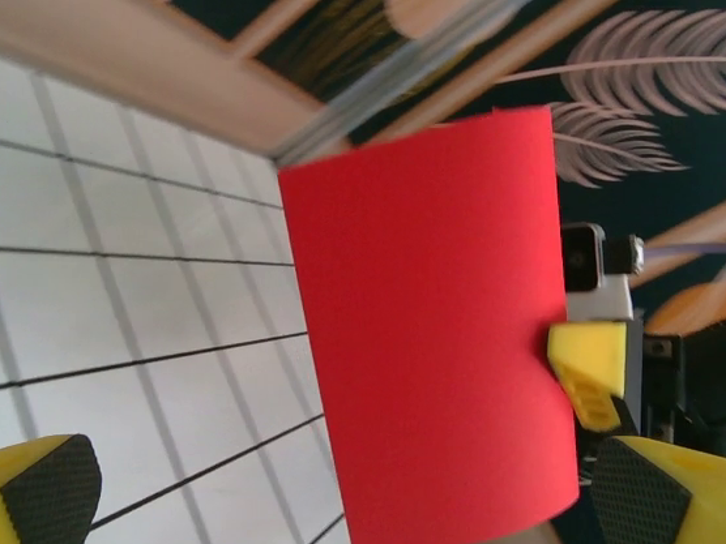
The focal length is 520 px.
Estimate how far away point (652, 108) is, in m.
0.679
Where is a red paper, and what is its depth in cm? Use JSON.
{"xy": [426, 241], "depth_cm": 24.1}
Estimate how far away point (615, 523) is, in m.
0.087
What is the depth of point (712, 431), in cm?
31.1
